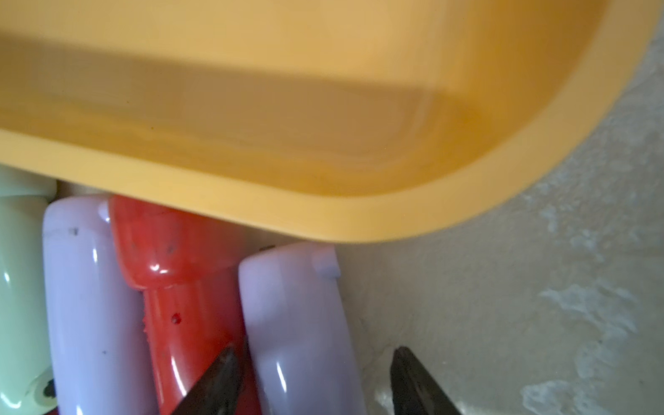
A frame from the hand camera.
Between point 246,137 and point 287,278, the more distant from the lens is point 246,137.
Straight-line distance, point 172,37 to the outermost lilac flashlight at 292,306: 5.2 inches.
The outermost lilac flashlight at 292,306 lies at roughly 3.8 inches from the camera.
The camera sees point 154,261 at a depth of 3.8 inches.
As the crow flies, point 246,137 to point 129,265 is 2.7 inches.
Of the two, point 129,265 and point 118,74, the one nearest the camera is point 129,265.
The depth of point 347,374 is 3.8 inches.
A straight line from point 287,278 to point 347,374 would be 1.4 inches long.
